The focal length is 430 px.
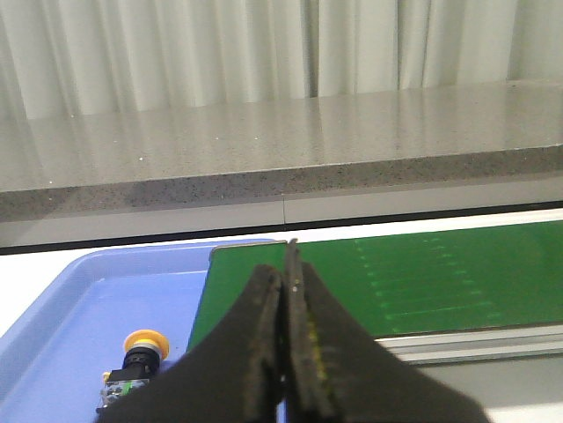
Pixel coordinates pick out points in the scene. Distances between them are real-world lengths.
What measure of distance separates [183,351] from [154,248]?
15.0 cm

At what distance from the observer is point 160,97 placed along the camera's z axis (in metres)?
1.02

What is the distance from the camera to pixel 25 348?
14.88 inches

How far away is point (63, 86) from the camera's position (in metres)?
1.00

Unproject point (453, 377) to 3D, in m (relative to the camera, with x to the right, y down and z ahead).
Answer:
(0.123, 0.132, 0.315)

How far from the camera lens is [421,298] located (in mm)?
316

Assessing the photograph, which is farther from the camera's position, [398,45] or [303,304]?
[398,45]

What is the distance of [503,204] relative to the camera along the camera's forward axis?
598 mm

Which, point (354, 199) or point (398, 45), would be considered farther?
point (398, 45)

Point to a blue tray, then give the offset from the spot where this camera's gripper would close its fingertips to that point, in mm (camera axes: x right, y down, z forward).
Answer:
(62, 318), offset (-216, 89, 315)

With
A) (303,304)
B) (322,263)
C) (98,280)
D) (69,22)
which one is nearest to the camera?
(303,304)

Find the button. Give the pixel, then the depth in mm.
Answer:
[142, 357], 337 mm

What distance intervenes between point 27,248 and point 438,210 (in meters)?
0.56

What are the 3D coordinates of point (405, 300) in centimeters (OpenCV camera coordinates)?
(9.0, 7.7, 31.7)

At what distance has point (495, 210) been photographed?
60.2cm

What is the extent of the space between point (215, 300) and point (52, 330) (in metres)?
0.19

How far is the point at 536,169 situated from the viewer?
57.5cm

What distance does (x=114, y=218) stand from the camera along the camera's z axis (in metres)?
0.58

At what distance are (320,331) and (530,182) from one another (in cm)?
60.2
